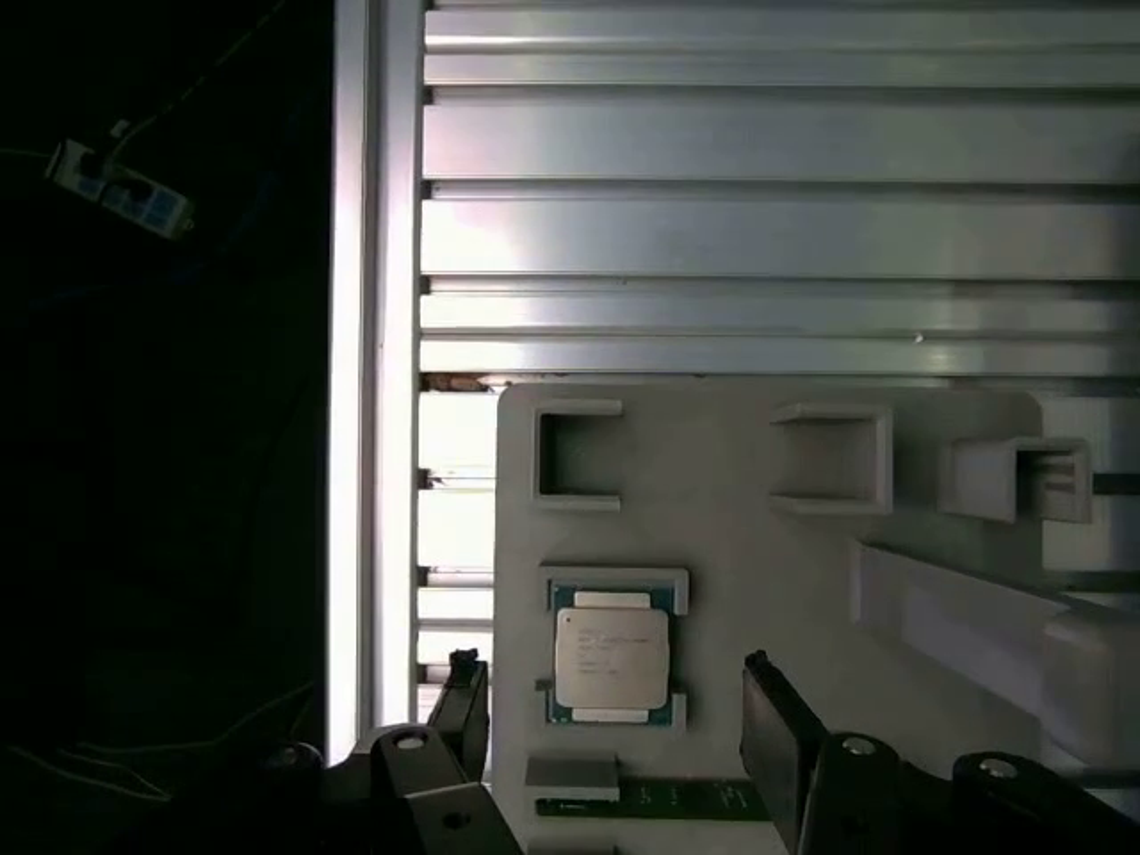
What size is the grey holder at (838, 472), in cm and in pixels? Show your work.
Actual span ≈ 3.8 cm
Edge pixels: (831, 403), (831, 513)
Span in the image = 513 - 403 = 110 px
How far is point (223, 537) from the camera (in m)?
1.12
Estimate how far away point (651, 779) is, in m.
0.28
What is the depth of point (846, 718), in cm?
27.9
